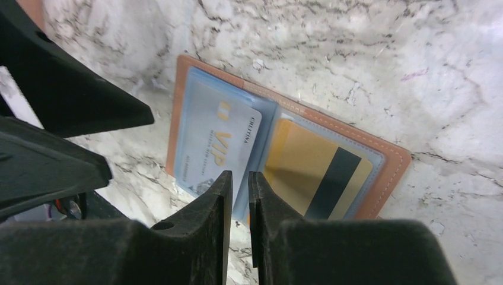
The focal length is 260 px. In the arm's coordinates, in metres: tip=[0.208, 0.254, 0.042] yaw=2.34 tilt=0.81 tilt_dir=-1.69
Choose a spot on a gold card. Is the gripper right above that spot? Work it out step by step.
Gold card: pixel (308, 168)
Spot straight below the gripper: (259, 165)
Error right in the picture: about 0.032 m
Error up in the picture: about 0.004 m
Picture right, in the arm's axes = (cos(yaw), sin(yaw)) = (cos(2.34), sin(2.34)) = (-0.696, 0.718)
Picture up, in the arm's axes = (-sin(yaw), cos(yaw)) = (-0.718, -0.696)
Move = error right * picture right + error up * picture up = 0.032 * (-0.696, 0.718) + 0.004 * (-0.718, -0.696) = (-0.025, 0.020) m
Goal = tip + move = (0.208, 0.254) + (-0.025, 0.020) = (0.183, 0.274) m
Distance to move = sqrt((-0.025)^2 + 0.020^2) = 0.032 m
Lined up (within 0.02 m)? 0.032 >= 0.02, so no
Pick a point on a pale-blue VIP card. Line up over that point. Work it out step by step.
Pale-blue VIP card: pixel (216, 142)
Spot straight below the gripper: (259, 165)
Error right in the picture: about -0.032 m
Error up in the picture: about 0.012 m
Picture right, in the arm's axes = (cos(yaw), sin(yaw)) = (cos(2.34), sin(2.34)) = (-0.696, 0.718)
Picture up, in the arm's axes = (-sin(yaw), cos(yaw)) = (-0.718, -0.696)
Move = error right * picture right + error up * picture up = -0.032 * (-0.696, 0.718) + 0.012 * (-0.718, -0.696) = (0.014, -0.031) m
Goal = tip + move = (0.208, 0.254) + (0.014, -0.031) = (0.222, 0.223) m
Distance to move = sqrt(0.014^2 + (-0.031)^2) = 0.034 m
Lined up already (within 0.02 m)? 0.034 >= 0.02, so no
